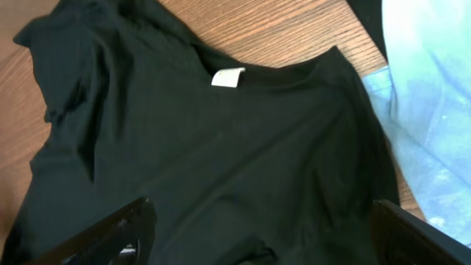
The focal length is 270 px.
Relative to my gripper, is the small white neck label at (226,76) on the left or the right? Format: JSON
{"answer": "left"}
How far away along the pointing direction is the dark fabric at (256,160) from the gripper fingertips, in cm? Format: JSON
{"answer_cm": 16.8}
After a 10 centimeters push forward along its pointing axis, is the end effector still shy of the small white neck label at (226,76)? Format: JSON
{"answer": true}
